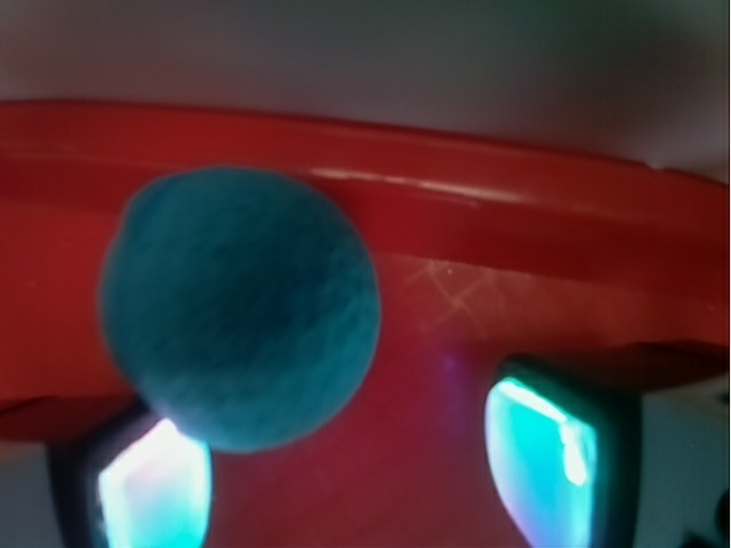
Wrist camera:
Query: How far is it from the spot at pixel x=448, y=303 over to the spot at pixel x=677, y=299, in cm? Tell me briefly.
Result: Close to 4.4cm.
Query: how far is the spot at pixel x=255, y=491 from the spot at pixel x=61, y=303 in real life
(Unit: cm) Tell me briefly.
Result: That's roughly 5.8cm.
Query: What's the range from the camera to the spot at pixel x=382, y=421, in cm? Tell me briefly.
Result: About 7.1cm.
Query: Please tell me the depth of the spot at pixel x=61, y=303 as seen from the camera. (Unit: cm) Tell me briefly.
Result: It's about 7.9cm away.
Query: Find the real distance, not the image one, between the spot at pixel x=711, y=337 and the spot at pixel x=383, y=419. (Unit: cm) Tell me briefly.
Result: 6.5cm or so.
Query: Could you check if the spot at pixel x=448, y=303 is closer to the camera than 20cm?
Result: Yes
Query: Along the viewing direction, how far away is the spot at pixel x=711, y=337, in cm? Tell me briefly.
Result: About 6.5cm from the camera.
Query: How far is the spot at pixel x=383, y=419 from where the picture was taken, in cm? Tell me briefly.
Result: 7.1cm, roughly.
